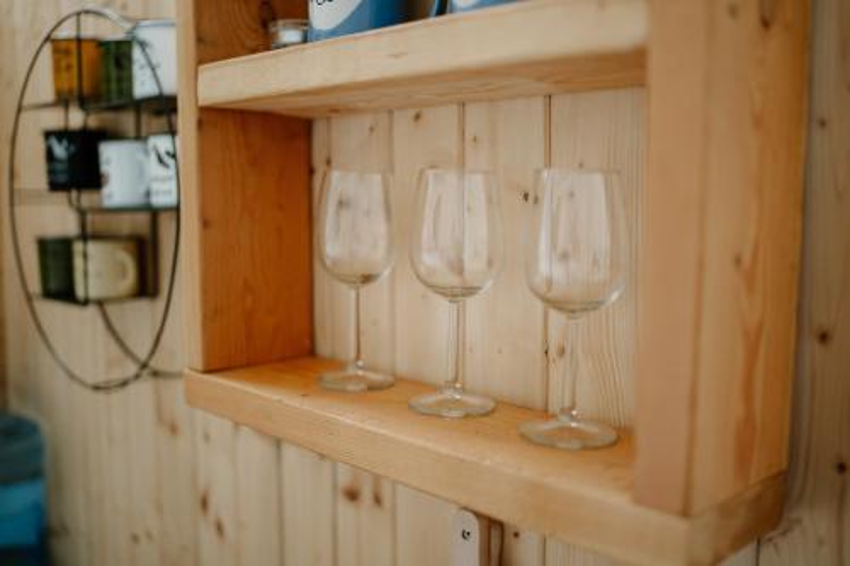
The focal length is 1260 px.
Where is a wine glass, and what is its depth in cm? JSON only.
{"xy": [575, 277], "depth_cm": 89.8}
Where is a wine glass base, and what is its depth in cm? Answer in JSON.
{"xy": [570, 434], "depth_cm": 94.3}
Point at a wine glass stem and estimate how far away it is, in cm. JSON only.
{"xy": [570, 376], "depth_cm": 97.6}
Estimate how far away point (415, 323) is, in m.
1.13
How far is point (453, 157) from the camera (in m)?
1.08
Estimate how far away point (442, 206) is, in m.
0.97
